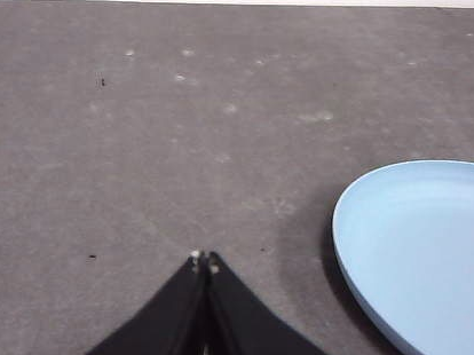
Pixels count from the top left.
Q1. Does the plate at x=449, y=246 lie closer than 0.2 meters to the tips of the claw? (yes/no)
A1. No

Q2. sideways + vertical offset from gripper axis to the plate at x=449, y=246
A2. Right by 0.151 meters; down by 0.089 meters

